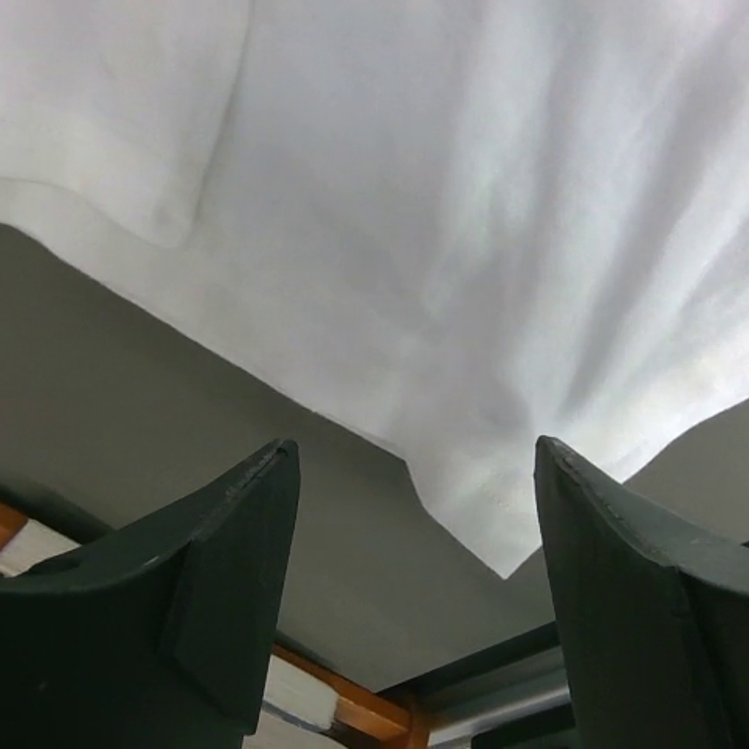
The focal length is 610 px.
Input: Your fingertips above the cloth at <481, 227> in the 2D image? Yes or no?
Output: No
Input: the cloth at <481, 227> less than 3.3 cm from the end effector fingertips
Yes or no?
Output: No
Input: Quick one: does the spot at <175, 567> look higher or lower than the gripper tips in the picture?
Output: Lower
